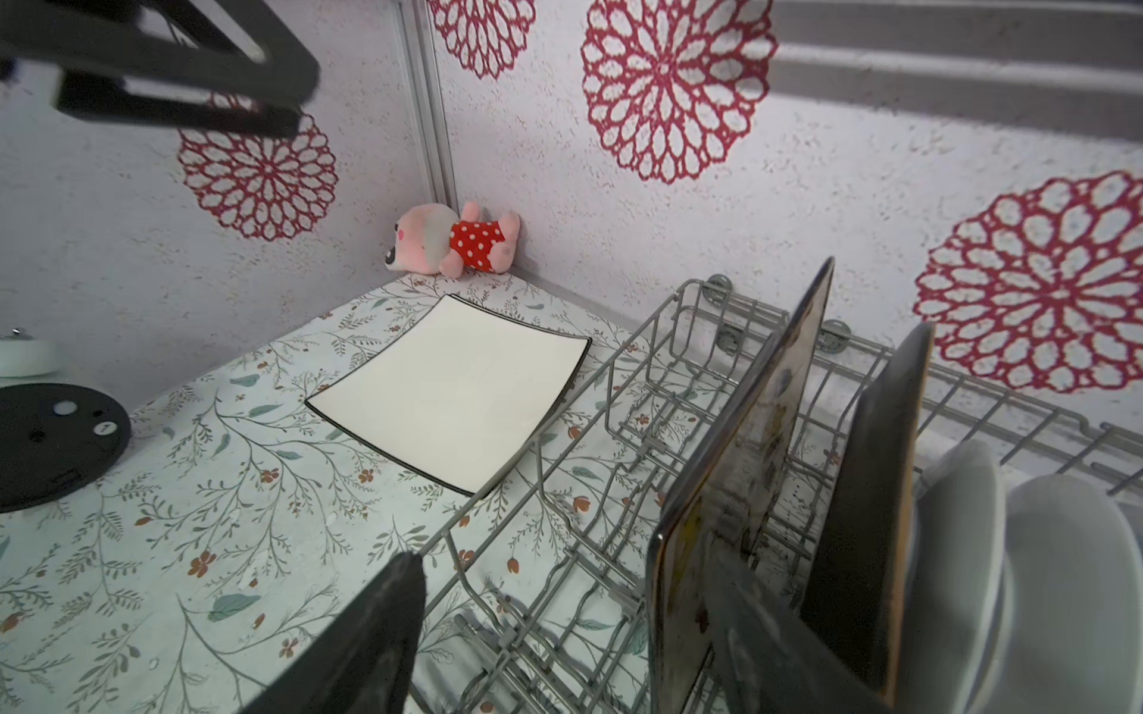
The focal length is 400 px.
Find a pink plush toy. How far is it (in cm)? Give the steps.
Position in the image: (442, 241)
Opposite edges: (395, 231), (516, 246)
Apparent span = sqrt((516 - 395)**2 + (246 - 231)**2) = 122 px
Real span ~ 18.1 cm
Distance from the camera = focal length * real span / apparent span = 400 * 18.1 / 122 = 59.3 cm
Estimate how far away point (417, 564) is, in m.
0.09
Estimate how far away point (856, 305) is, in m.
0.40
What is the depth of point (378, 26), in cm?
54.6
